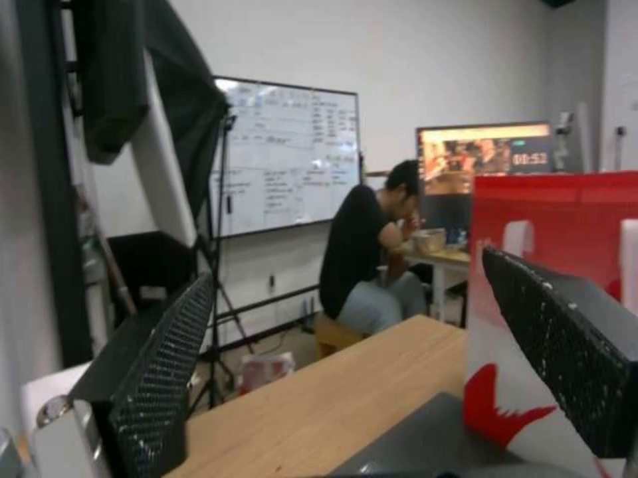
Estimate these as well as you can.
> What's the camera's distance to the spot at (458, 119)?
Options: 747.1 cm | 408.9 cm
408.9 cm
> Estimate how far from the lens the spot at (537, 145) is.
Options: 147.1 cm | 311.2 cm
147.1 cm
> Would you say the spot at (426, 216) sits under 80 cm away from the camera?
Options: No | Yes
No
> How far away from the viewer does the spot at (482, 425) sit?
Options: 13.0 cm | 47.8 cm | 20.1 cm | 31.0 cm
47.8 cm
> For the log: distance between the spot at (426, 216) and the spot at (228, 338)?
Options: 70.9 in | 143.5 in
70.9 in
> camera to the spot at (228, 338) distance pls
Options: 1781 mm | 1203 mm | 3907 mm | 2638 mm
2638 mm
